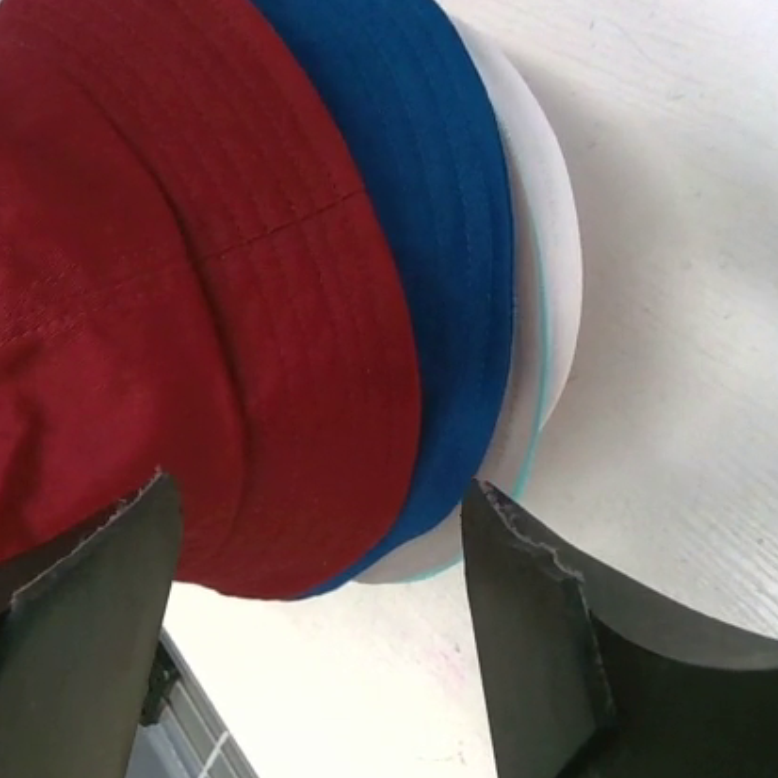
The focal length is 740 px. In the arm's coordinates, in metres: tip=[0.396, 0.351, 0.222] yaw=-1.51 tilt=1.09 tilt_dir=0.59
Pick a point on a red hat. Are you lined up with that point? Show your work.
Red hat: pixel (76, 259)
Going straight down, the gripper lands at: (682, 451)
Offset right in the image ~ -0.048 m
Offset up in the image ~ 0.049 m
Image right, in the arm's axes = (cos(yaw), sin(yaw)) = (cos(-1.51), sin(-1.51)) = (0.061, -0.998)
Image up, in the arm's axes = (-sin(yaw), cos(yaw)) = (0.998, 0.061)
Move = offset right * image right + offset up * image up = -0.048 * (0.061, -0.998) + 0.049 * (0.998, 0.061) = (0.046, 0.051) m
Goal = tip + move = (0.396, 0.351) + (0.046, 0.051) = (0.442, 0.402) m
Distance to move = sqrt(0.046**2 + 0.051**2) = 0.069 m
Lined up (within 0.02 m)? 0.069 >= 0.02, so no
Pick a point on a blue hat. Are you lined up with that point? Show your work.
Blue hat: pixel (381, 51)
Going straight down, the gripper lands at: (682, 451)
Offset right in the image ~ -0.031 m
Offset up in the image ~ 0.118 m
Image right, in the arm's axes = (cos(yaw), sin(yaw)) = (cos(-1.51), sin(-1.51)) = (0.061, -0.998)
Image up, in the arm's axes = (-sin(yaw), cos(yaw)) = (0.998, 0.061)
Move = offset right * image right + offset up * image up = -0.031 * (0.061, -0.998) + 0.118 * (0.998, 0.061) = (0.116, 0.038) m
Goal = tip + move = (0.396, 0.351) + (0.116, 0.038) = (0.512, 0.389) m
Distance to move = sqrt(0.116**2 + 0.038**2) = 0.122 m
Lined up (within 0.02 m)? 0.122 >= 0.02, so no
